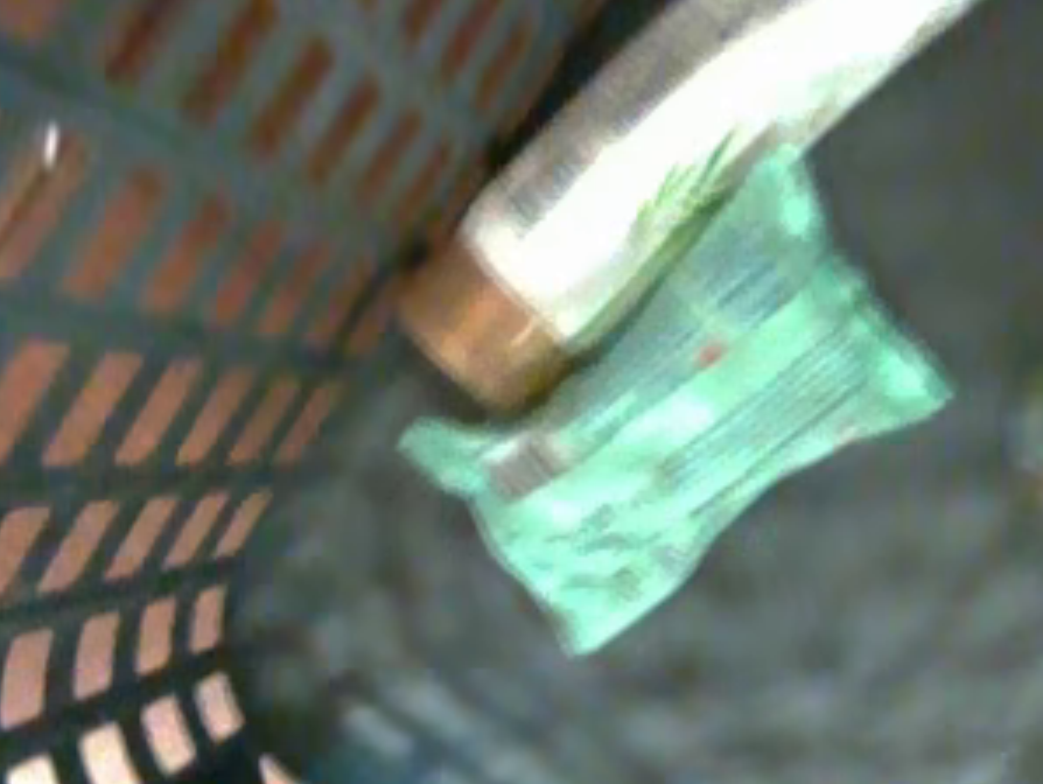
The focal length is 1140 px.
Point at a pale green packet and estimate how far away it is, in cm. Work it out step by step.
Location: (761, 369)
Edge pixels: (495, 555), (860, 277)
Apparent size = √((860 − 495)² + (555 − 277)²) = 459 px
Physical size ≈ 12.6 cm
Depth = focal length × physical size ÷ apparent size = 1140 × 12.6 ÷ 459 = 31.3 cm
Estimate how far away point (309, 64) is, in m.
0.215
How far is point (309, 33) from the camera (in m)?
0.209
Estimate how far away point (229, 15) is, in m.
0.188
